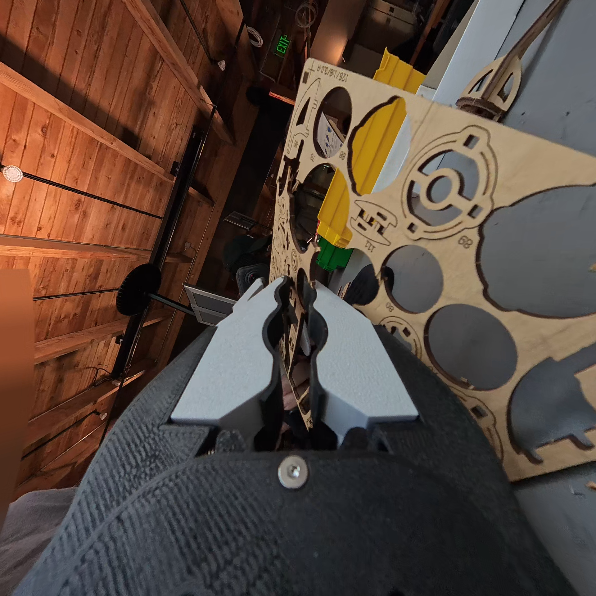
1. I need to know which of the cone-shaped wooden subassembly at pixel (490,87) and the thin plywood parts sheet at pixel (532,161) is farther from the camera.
cone-shaped wooden subassembly
